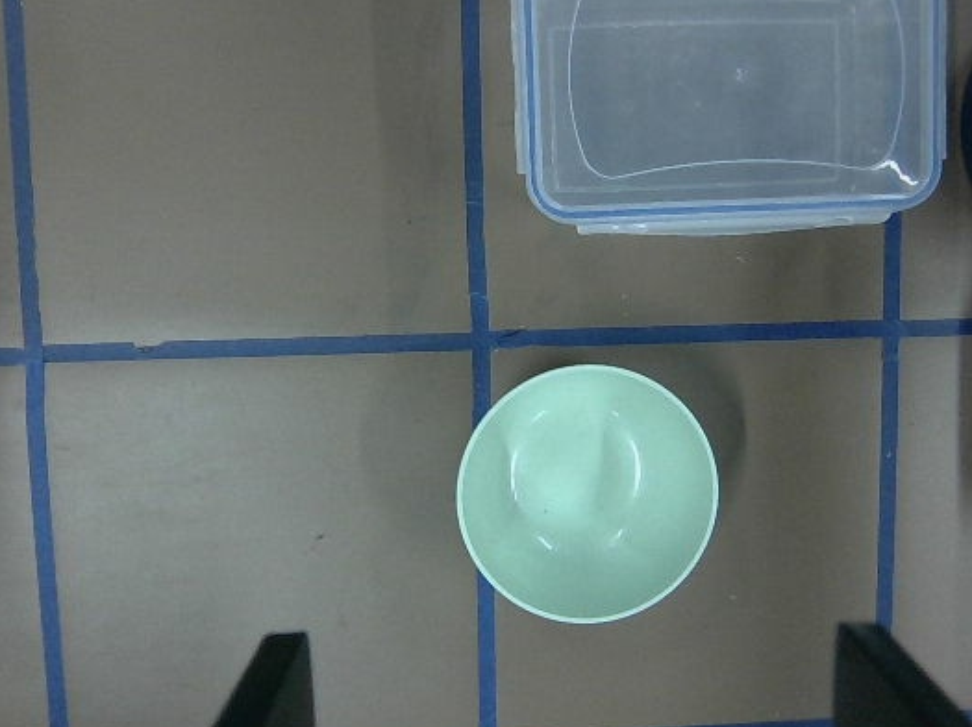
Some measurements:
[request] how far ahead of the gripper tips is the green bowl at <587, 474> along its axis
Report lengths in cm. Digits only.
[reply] 32.0
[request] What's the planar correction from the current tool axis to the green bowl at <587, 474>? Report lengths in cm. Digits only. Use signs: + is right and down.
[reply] (3.4, 5.5)
